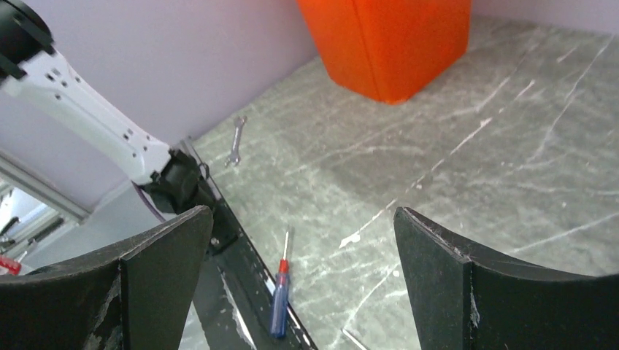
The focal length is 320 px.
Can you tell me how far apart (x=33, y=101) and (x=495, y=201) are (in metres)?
0.602

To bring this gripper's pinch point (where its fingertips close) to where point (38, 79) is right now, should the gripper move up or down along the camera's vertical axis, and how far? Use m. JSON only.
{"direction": "up", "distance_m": 0.129}

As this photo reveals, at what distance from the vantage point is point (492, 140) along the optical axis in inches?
19.32

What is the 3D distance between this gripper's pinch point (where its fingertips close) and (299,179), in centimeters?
43.1

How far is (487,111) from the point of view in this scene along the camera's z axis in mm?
530

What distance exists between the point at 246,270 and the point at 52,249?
20.77 inches

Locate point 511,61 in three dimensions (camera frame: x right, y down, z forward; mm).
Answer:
(368, -211, 589)

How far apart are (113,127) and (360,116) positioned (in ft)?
1.391

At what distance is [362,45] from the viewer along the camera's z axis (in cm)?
54.7

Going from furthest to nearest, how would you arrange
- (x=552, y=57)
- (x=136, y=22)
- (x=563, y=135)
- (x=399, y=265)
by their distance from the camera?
(x=136, y=22), (x=552, y=57), (x=563, y=135), (x=399, y=265)

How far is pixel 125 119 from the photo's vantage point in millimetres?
445

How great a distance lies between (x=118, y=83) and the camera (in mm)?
667

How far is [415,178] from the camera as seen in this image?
1.619 feet

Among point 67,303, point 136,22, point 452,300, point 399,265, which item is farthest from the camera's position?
point 136,22

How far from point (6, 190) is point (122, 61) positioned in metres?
0.709

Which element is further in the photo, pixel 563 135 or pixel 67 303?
pixel 563 135

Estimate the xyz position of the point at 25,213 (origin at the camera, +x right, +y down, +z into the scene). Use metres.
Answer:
(-0.777, 0.106, 0.839)

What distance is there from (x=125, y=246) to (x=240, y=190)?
1.740 feet

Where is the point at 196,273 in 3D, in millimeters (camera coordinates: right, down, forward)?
(-50, 42, 134)

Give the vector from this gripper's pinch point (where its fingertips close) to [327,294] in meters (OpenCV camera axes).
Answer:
(0.022, 0.143, 0.272)

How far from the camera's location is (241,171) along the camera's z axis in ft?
2.139

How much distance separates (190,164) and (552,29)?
2.363 feet

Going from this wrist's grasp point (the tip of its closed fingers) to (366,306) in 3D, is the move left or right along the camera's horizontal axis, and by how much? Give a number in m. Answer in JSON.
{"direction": "right", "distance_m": 0.069}

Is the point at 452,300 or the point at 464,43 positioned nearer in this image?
the point at 452,300

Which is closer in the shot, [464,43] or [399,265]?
[399,265]

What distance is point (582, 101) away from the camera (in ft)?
1.577

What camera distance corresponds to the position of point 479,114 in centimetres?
53.3
